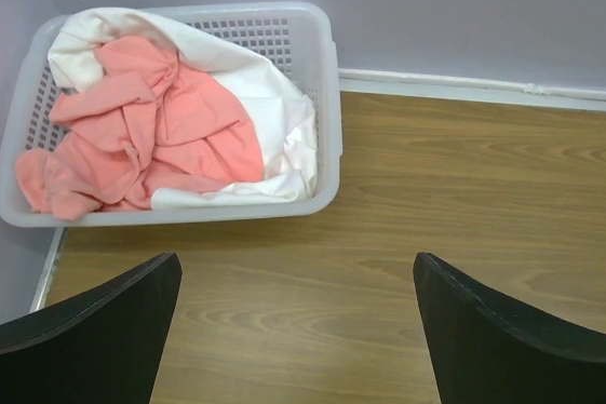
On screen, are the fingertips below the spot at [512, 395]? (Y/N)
N.
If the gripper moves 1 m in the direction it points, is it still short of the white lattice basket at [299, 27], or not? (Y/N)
N
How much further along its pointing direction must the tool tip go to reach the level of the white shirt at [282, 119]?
Around 34.0 cm forward.
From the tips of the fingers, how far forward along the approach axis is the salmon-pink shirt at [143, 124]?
Estimated 30.5 cm.
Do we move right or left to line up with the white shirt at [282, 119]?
My answer: left.
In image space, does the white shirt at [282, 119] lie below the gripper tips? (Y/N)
N.
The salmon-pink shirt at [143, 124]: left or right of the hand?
Going by the photo, left.
